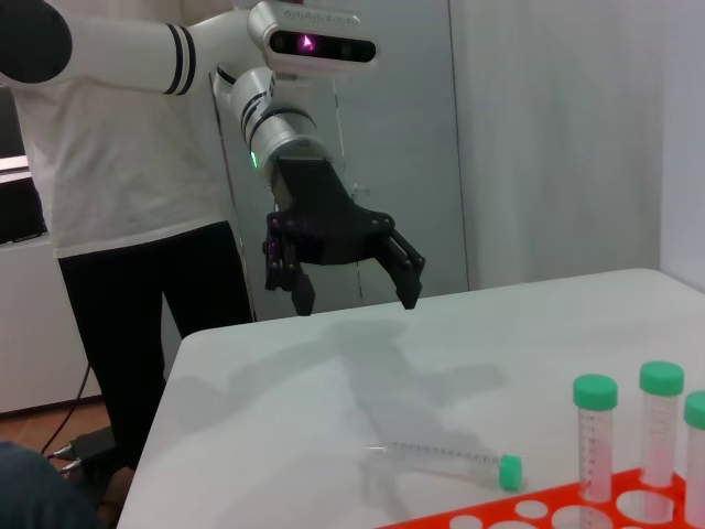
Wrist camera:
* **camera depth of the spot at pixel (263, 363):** 70 cm
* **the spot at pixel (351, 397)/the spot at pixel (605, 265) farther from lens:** the spot at pixel (605, 265)
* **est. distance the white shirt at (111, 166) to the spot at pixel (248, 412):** 67 cm
